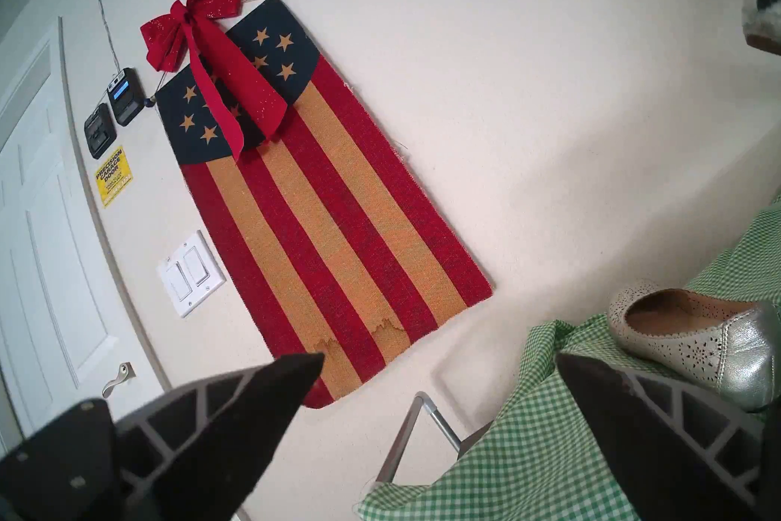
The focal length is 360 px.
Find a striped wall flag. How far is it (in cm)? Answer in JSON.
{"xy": [347, 267], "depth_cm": 55.7}
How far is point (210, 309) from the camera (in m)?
0.588
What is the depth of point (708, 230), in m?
0.495
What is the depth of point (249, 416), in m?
0.082
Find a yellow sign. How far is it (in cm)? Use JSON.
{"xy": [115, 174], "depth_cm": 65.3}
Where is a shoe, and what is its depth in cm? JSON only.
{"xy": [723, 344], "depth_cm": 21.3}
